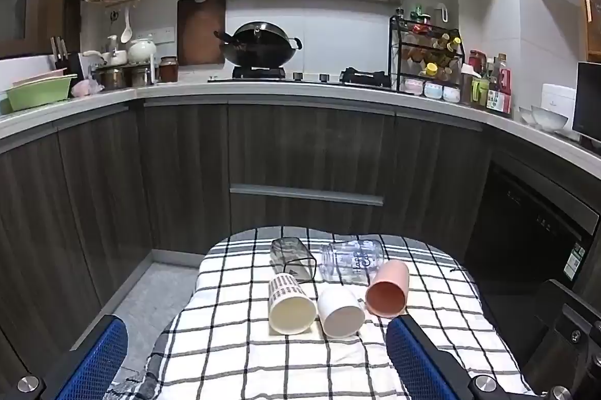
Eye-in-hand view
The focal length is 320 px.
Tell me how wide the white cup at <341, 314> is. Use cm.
6.2 cm

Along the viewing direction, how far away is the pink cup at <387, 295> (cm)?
51.4 cm

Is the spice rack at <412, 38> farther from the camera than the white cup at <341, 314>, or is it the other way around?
the spice rack

